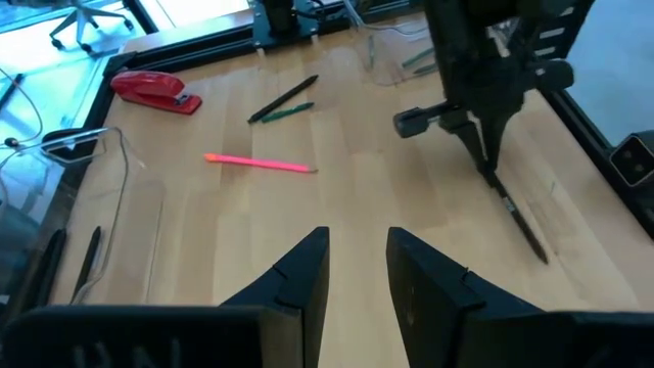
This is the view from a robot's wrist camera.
Input: The distance from the gripper fingertips to the long bright pink stick is what (inches)? Tell me briefly.
Output: 17.4 inches in a straight line.
